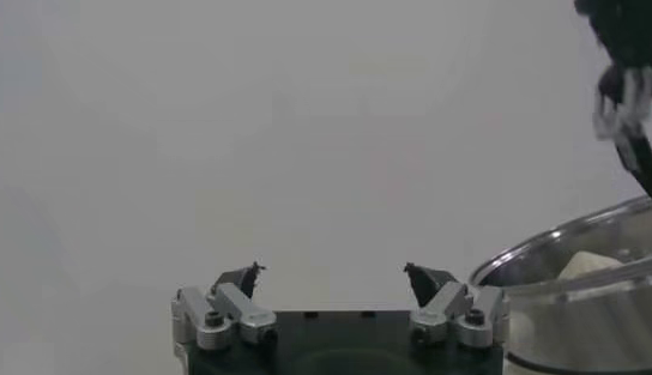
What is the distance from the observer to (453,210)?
2.151 ft

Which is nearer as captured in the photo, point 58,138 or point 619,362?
point 619,362

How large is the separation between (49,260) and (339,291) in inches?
17.84

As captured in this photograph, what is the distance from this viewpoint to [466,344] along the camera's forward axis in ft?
0.492

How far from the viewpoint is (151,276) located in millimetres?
603

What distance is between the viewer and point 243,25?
0.615m

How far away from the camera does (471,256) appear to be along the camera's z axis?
0.653 meters

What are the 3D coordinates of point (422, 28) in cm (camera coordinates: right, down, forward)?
(15.9, -26.2, 64.9)

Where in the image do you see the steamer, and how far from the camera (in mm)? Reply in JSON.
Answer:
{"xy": [598, 318], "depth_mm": 275}

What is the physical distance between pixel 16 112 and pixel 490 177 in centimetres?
76.7

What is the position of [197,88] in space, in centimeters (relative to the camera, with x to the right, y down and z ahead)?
(-20.2, -15.6, 60.9)

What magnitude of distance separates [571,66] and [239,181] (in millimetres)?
602

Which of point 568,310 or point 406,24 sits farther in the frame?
point 406,24

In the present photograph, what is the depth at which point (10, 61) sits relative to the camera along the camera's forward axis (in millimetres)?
581

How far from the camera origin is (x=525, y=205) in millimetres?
676

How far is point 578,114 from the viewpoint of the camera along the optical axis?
69.5 centimetres

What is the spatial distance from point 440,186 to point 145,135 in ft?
1.571
